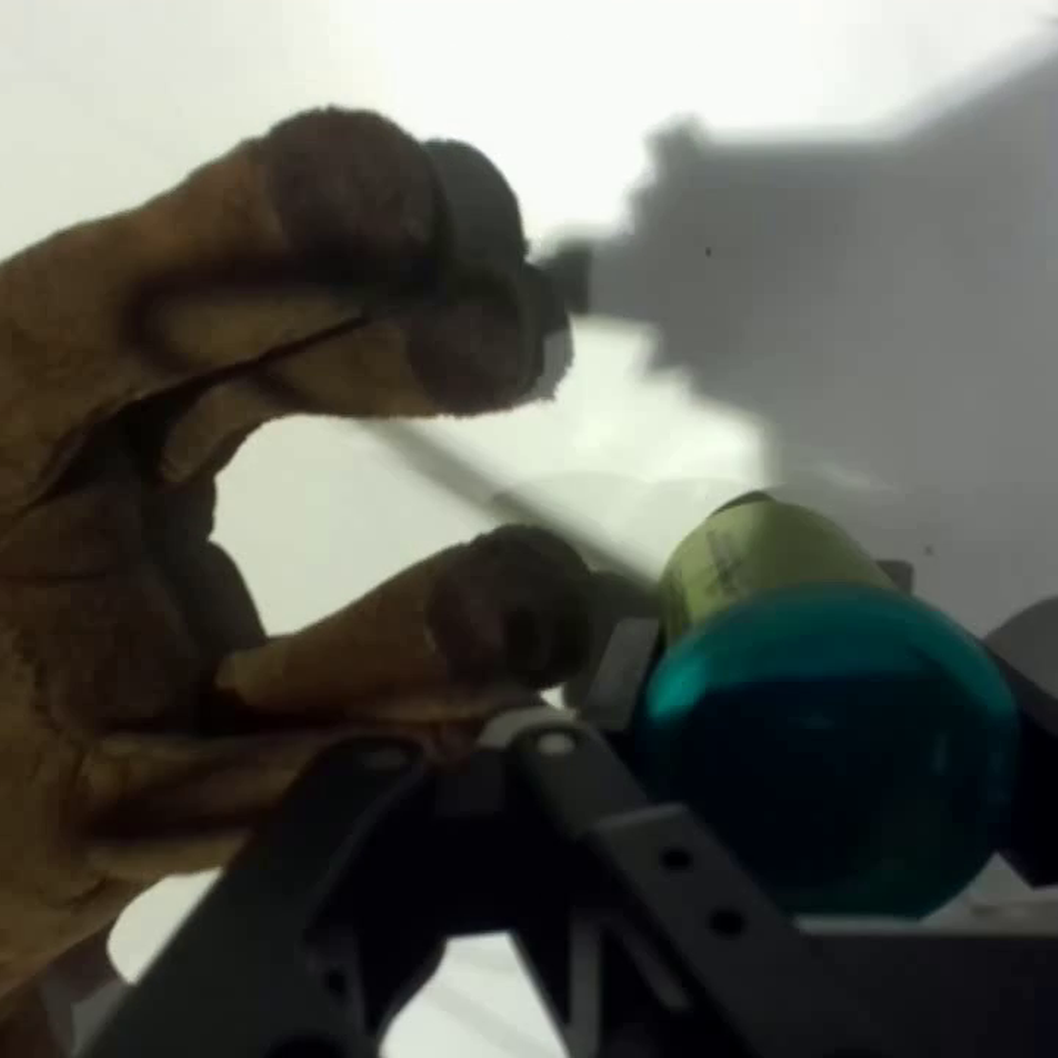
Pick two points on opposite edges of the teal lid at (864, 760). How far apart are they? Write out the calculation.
Real size ≈ 4.7 cm
Endpoints: (709, 620), (982, 866)
Size in the image = √((982 - 709)² + (866 - 620)²) = 367 px
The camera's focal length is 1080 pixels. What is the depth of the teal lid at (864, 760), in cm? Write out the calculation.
Distance from the camera = focal length · real size / size in the image = 1080 · 4.7 / 367 = 13.8 cm
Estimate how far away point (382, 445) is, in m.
0.206
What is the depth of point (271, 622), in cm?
22.2
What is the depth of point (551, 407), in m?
0.200
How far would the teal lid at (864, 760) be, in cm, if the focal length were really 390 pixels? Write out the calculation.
Distance from the camera = focal length · real size / size in the image = 390 · 4.7 / 367 = 5.0 cm
